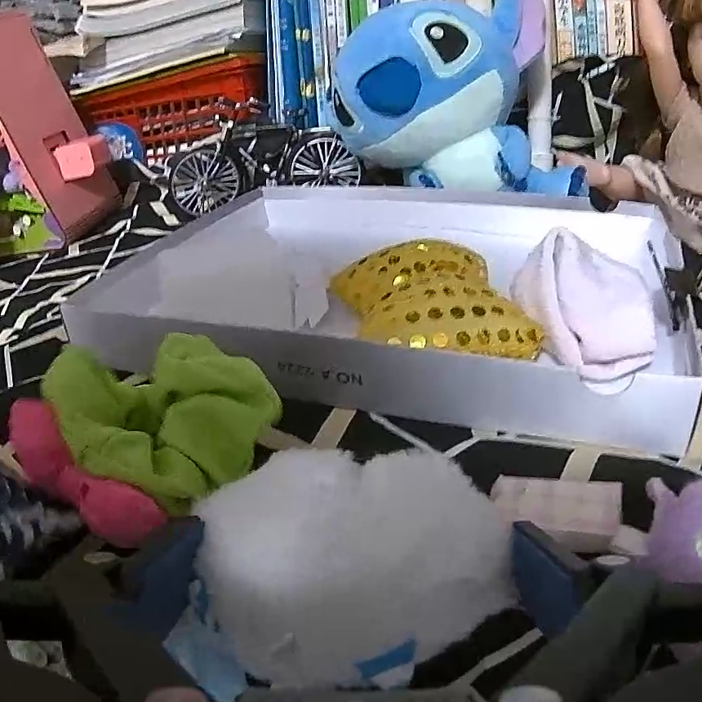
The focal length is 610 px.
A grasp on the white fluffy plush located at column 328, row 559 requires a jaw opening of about 7.3 centimetres.
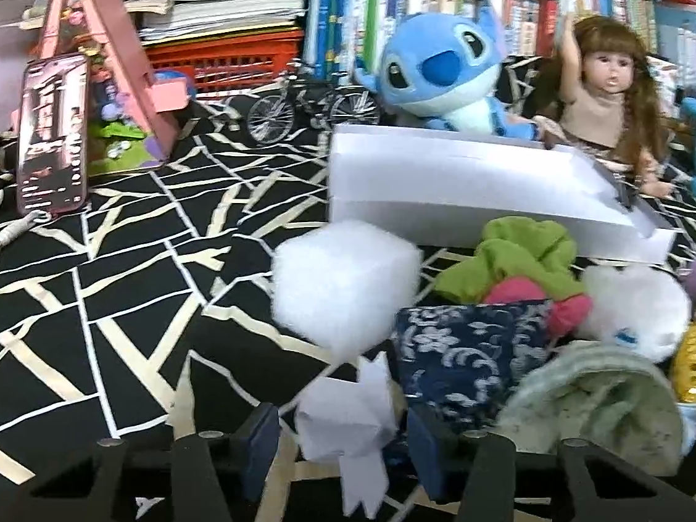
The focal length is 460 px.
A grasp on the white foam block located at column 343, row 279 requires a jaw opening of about 6.9 centimetres.
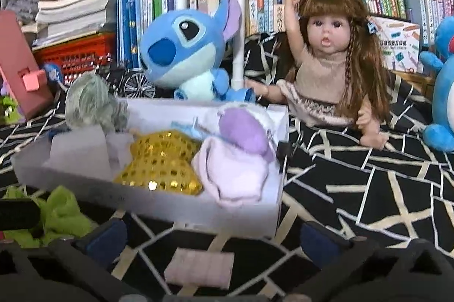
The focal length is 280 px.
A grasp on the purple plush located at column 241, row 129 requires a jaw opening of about 3.3 centimetres.
